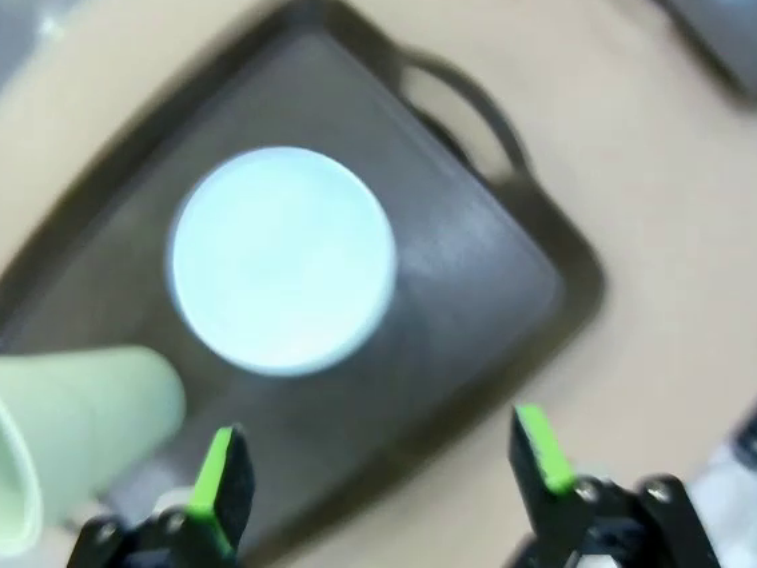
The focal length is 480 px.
[request] How far is the light blue bowl @ [281, 259] away from the pale green cup @ [39, 440]? I need it in centimetres. Roughly is fine.
[reply] 15
[request] What gripper opening do I need for the light blue bowl? I need it in centimetres. Roughly is fine.
[reply] 12
[request] Which of the two, the pale green cup or the light blue bowl, is further from the camera?
[reply] light blue bowl
